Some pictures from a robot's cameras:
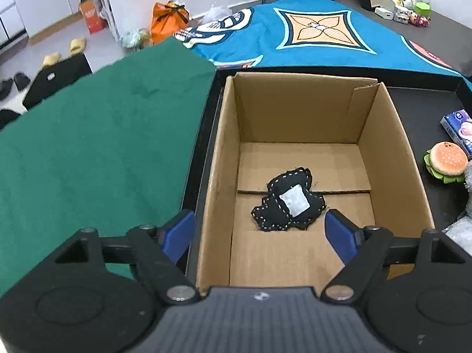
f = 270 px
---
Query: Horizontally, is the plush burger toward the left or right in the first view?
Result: Right
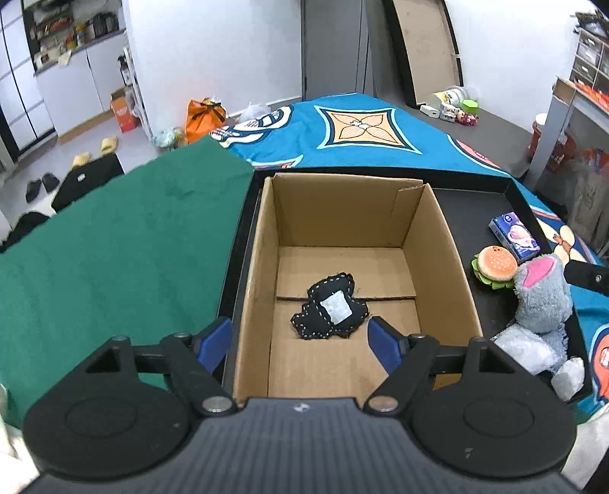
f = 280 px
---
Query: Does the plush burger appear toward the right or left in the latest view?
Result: Right
